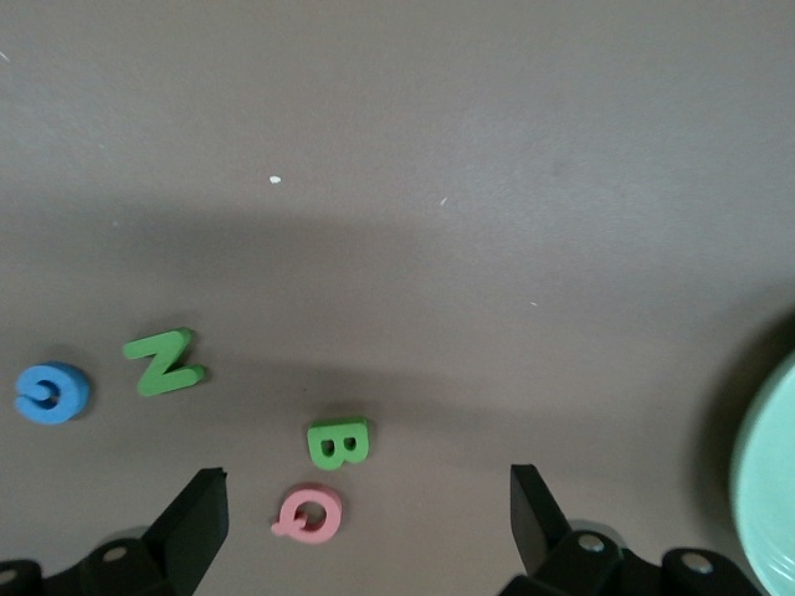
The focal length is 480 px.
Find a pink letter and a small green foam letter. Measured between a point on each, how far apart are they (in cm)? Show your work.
Pink letter: pixel (291, 524), depth ≈ 25.9 cm
Small green foam letter: pixel (338, 441), depth ≈ 24.9 cm
Difference in the image plane ≈ 5.5 cm
Depth difference = 25.9 - 24.9 = 1.0 cm
Distance = √(difference in the image plane² + depth difference²) = √(5.5² + 1.0²) = 5.6 cm
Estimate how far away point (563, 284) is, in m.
0.247
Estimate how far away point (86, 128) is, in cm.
22.9
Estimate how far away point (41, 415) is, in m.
0.242
